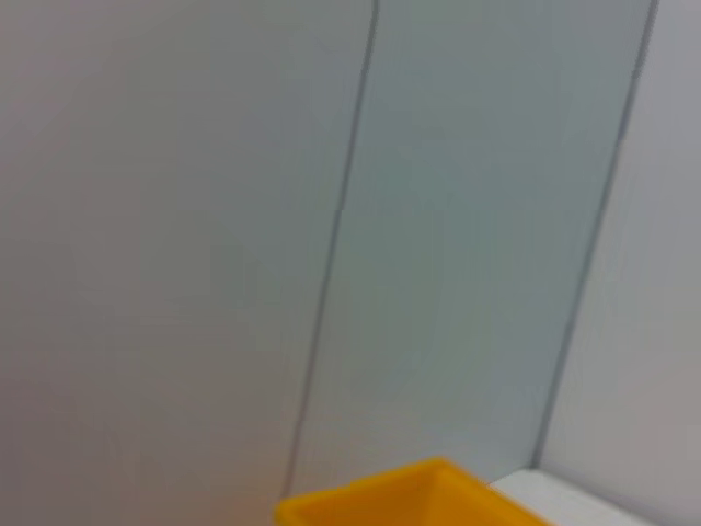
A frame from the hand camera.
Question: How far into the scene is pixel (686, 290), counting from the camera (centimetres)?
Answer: 67.9

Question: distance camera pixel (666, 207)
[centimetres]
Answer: 68.8

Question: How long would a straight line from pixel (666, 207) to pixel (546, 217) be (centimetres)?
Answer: 15.5

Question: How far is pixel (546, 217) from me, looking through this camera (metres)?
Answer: 0.625

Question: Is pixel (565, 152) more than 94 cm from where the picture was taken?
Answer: Nope.

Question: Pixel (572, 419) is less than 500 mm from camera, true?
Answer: Nope.

